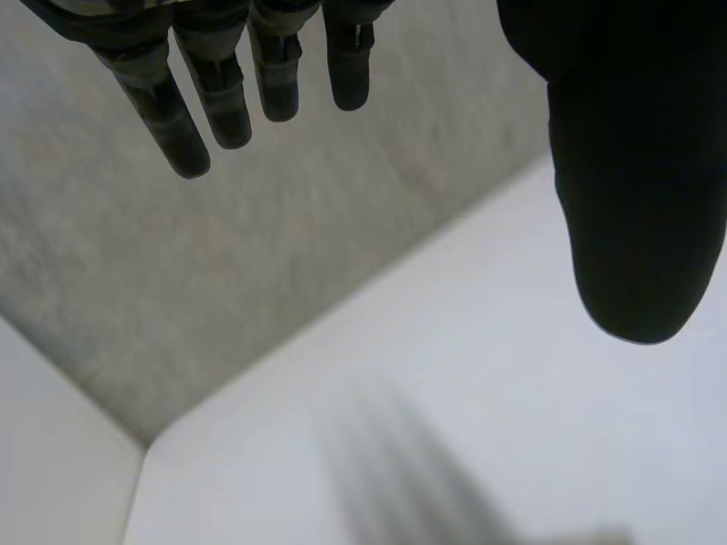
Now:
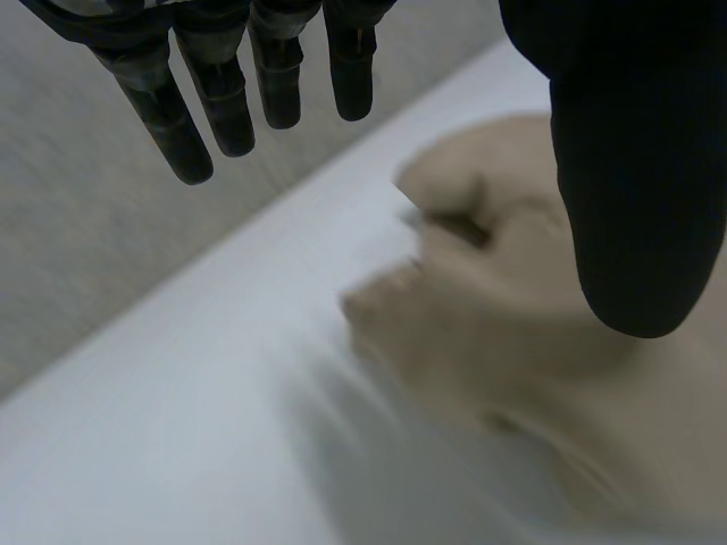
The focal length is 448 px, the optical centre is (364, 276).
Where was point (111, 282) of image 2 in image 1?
[284, 294]
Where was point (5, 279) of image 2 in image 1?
[211, 290]
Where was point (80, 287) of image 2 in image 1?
[261, 298]
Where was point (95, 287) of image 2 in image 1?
[272, 298]
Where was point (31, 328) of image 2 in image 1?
[225, 329]
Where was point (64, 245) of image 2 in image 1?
[252, 264]
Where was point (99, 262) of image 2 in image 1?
[276, 278]
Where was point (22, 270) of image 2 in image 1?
[222, 283]
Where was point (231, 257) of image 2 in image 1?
[384, 275]
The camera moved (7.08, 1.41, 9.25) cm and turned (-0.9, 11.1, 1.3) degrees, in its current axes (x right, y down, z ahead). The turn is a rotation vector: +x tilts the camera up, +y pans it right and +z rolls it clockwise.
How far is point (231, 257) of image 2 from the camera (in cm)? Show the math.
In image 1: (384, 275)
Lens distortion: small
Corrected for the turn = (384, 275) rotated by (0.9, -11.1, -1.3) degrees = (297, 268)
Disparity in x = 297 - 231 = 66 px
Pixels from centre = 297 - 364 = -67 px
Depth = (focal length · move right - pixels from centre · move ahead) / disparity = (448 · 7.08 - (-67) · 9.25) / 66 = (3171.84 - (-619.75)) / 66 = 3791.59 / 66 = 57.4 cm
